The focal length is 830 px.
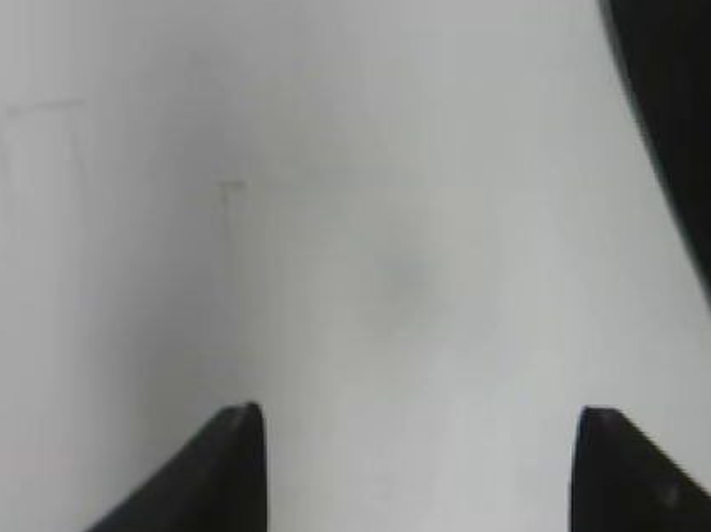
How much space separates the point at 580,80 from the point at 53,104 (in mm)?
191

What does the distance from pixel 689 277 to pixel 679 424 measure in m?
0.052

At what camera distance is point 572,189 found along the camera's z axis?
0.956ft

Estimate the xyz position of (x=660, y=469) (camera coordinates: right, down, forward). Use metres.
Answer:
(0.036, 0.024, 0.096)

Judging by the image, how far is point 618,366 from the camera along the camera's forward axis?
293 mm

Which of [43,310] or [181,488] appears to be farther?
[43,310]

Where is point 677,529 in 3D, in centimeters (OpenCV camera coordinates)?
(3.3, 2.7, 8.4)

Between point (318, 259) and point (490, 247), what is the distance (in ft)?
0.204

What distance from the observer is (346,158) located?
0.301m

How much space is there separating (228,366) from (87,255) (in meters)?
0.066

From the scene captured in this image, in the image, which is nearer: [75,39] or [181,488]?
[181,488]

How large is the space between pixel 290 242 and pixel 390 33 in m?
0.083

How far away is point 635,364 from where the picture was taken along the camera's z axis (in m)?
0.292

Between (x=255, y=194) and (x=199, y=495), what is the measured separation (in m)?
0.220

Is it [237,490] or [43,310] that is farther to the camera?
[43,310]

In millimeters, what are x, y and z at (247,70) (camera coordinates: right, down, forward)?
(-39, -71, 304)

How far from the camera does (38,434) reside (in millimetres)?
319

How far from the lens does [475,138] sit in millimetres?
295

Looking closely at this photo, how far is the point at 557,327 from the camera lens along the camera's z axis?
0.966 ft

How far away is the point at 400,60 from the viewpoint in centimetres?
29.7

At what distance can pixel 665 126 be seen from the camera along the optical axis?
266mm
